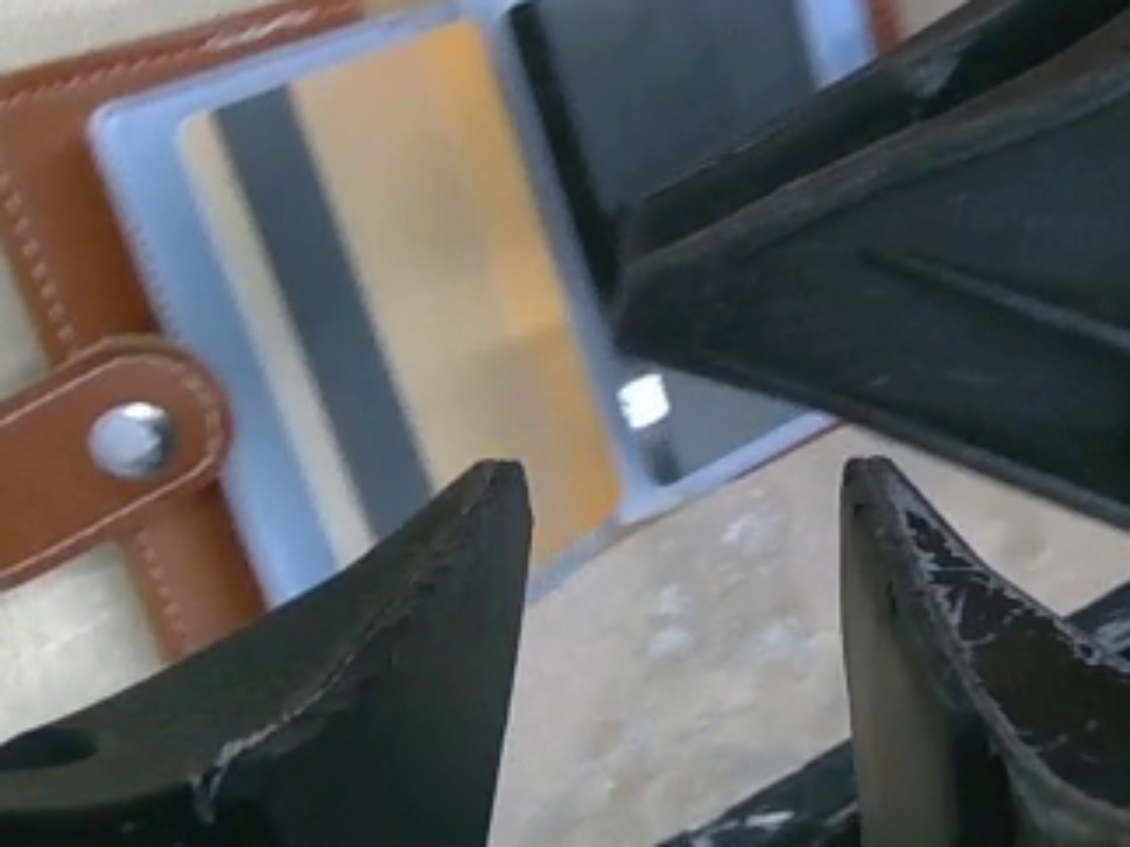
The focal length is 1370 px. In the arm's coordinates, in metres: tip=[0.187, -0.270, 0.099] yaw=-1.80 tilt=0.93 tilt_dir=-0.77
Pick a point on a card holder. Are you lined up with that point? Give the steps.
Card holder: pixel (26, 474)
Going straight down, the gripper lands at: (444, 399)
Gap right in the picture: about -0.057 m
Gap up in the picture: about -0.002 m
Picture right, in the arm's axes = (cos(yaw), sin(yaw)) = (cos(-1.80), sin(-1.80)) = (-0.227, -0.974)
Picture up, in the arm's axes = (-sin(yaw), cos(yaw)) = (0.974, -0.227)
Move = gap right * picture right + gap up * picture up = -0.057 * (-0.227, -0.974) + (-0.002) * (0.974, -0.227) = (0.011, 0.056) m
New position = tip + move = (0.187, -0.270) + (0.011, 0.056) = (0.198, -0.214) m
Distance to move = sqrt(0.011^2 + 0.056^2) = 0.057 m
Lined up (within 0.02 m)? 0.057 >= 0.02, so no
